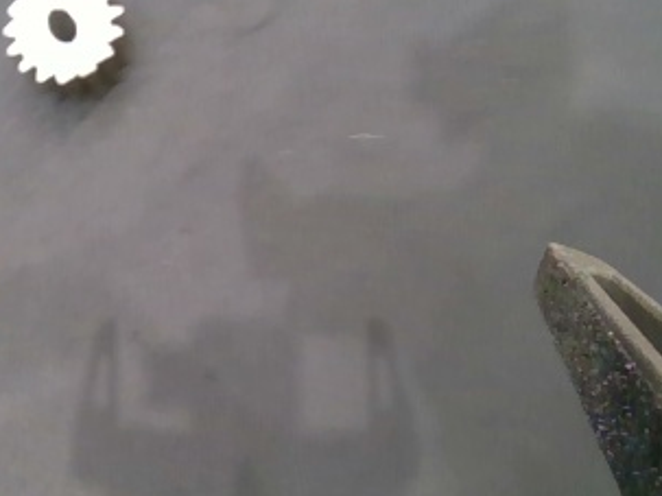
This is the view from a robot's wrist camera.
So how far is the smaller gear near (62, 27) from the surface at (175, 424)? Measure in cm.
15.9 cm

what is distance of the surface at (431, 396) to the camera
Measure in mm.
283 mm

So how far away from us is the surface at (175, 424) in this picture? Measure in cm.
27.0 cm

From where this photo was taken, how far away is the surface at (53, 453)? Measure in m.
0.263 m

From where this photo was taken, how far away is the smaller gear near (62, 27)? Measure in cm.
26.0 cm

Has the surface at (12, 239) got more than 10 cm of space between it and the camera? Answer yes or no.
yes

